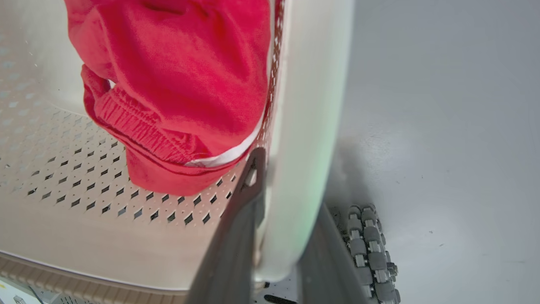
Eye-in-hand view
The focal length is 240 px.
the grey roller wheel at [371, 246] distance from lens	30.3 centimetres
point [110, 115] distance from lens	17.4 centimetres
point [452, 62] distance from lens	30.7 centimetres
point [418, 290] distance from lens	48.6 centimetres
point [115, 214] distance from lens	18.9 centimetres
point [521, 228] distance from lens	38.4 centimetres
